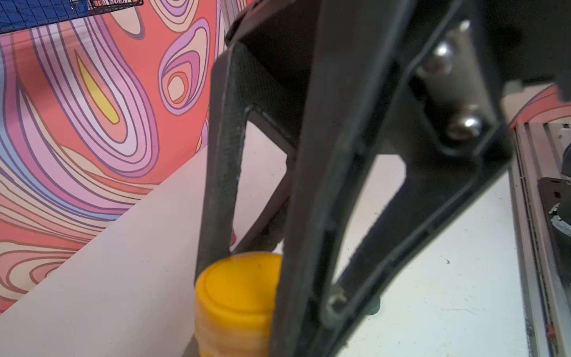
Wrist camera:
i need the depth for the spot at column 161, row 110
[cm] Around 65.4 cm.
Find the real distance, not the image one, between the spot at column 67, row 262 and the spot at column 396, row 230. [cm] Around 62.9 cm.
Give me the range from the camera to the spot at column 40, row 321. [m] Around 0.381 m.
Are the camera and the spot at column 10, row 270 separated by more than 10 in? Yes.
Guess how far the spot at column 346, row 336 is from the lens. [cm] Around 6.6 cm.
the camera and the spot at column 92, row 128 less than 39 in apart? Yes.
